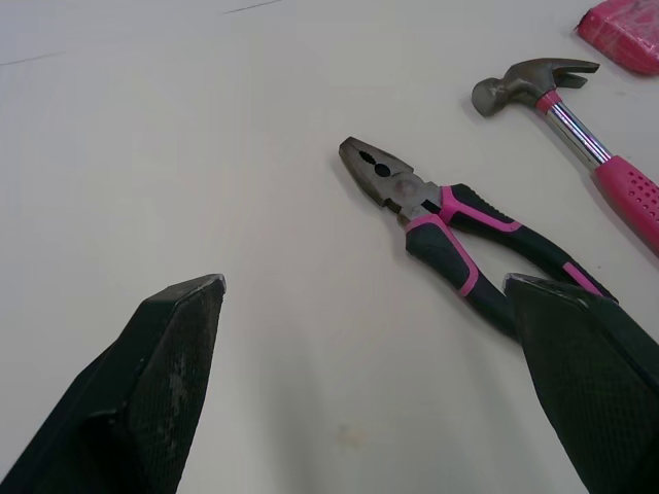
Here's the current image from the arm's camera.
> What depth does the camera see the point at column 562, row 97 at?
25.2cm
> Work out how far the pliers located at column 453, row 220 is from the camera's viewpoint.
20.8cm
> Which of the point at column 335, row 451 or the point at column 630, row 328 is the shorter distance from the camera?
the point at column 630, row 328
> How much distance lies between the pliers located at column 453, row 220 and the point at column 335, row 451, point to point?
12.3cm
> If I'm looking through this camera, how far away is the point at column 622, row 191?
21.4cm
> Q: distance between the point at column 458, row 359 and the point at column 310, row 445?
7.8cm
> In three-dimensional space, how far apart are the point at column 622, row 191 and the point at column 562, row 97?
7.5cm
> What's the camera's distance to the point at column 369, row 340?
19.3cm
